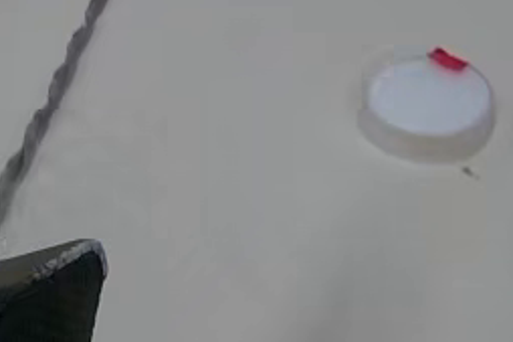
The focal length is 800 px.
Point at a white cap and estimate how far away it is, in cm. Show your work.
Position in the image: (429, 104)
Edge pixels: (362, 105), (493, 105)
Size in the image = 493 - 362 = 131 px
Real size ≈ 3.8 cm
Distance = focal length * real size / size in the image = 800 * 3.8 / 131 = 23.2 cm
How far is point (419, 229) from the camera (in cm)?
21.1
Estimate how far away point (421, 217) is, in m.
0.214
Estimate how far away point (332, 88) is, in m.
0.251
